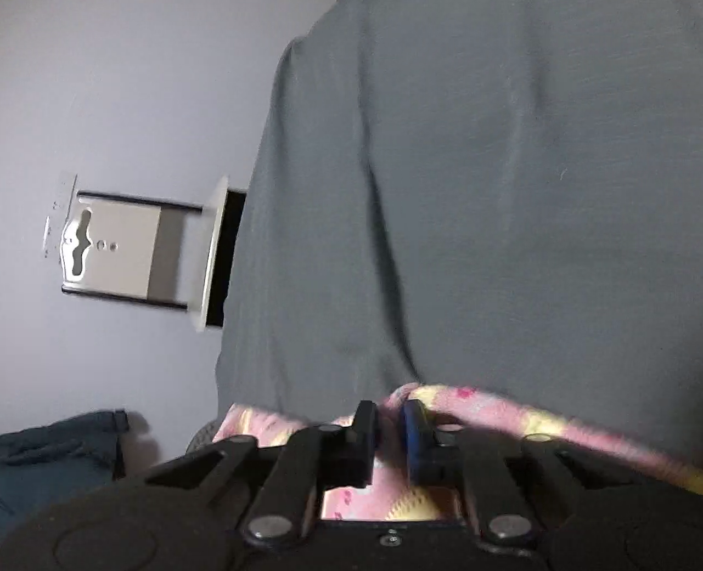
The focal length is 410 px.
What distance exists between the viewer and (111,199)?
124.4 cm

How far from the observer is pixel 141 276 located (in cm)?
128.3

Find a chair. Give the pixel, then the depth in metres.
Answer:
(126, 252), 1.266 metres

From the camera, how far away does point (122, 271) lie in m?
1.26

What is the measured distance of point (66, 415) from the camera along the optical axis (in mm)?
1216

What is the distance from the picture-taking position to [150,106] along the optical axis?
4.339 feet

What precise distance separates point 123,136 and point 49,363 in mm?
880

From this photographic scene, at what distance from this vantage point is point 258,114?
1.53 meters

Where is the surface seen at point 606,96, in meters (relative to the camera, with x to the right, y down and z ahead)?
(0.066, -0.053, 0.085)

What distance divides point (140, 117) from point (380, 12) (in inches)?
57.51

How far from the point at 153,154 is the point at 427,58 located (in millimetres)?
1481

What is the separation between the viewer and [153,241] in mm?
1297

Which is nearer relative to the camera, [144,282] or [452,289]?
[452,289]

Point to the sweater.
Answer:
(472, 400)

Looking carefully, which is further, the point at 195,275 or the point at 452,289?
the point at 195,275

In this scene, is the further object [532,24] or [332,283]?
[332,283]

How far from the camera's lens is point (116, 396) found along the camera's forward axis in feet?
4.35

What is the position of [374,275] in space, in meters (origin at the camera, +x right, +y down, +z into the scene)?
(0.009, -0.004, 0.167)

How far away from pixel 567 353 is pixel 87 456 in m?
1.51
